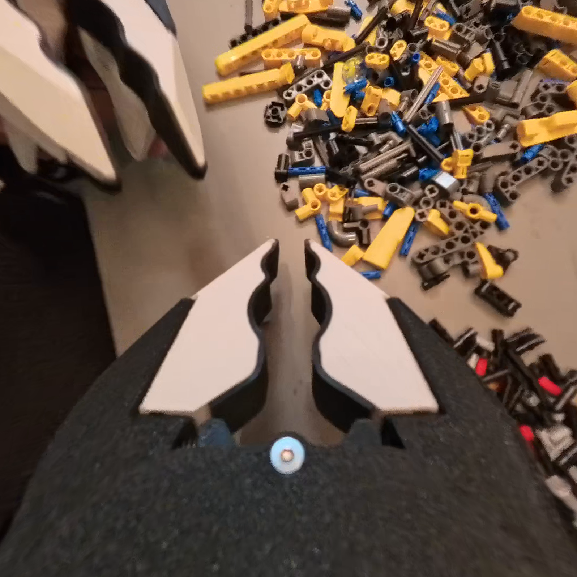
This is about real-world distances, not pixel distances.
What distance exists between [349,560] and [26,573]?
0.046m

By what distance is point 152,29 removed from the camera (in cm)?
10.6

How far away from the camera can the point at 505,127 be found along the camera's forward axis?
0.545 ft

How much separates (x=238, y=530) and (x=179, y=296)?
0.502ft

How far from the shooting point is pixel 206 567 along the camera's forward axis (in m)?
0.043

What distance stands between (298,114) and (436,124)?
85 millimetres

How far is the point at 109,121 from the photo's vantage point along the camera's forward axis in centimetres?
16.3

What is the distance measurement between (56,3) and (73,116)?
97 millimetres

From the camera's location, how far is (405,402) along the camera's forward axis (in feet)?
0.217

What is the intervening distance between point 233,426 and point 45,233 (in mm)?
224

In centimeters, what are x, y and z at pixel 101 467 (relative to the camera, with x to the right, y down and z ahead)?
(-3.5, 3.3, 5.7)

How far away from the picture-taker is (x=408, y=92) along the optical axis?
169mm

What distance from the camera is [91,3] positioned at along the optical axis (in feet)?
0.334

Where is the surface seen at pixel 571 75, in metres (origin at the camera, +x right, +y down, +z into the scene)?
(0.172, -0.130, 0.164)

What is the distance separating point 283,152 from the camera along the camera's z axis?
18.7 centimetres

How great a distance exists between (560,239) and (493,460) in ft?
0.559

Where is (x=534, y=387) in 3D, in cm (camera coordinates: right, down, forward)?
(12.9, 5.0, 15.2)

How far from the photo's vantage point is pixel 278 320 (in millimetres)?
175
